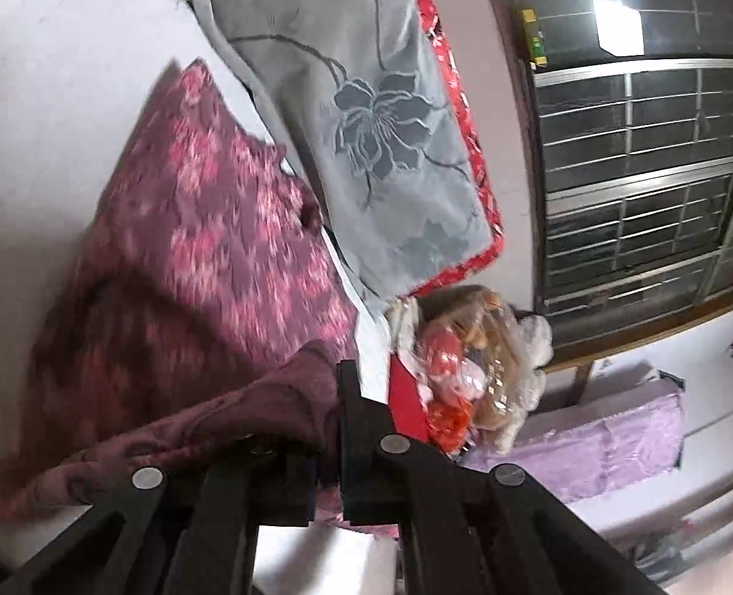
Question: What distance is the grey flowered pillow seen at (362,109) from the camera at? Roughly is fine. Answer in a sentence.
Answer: As far as I can tell, the grey flowered pillow seen at (362,109) is 443 mm from the camera.

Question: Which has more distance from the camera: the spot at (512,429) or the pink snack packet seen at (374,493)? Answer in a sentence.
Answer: I don't see any pink snack packet in this image.

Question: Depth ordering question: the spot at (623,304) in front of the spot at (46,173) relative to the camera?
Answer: No.

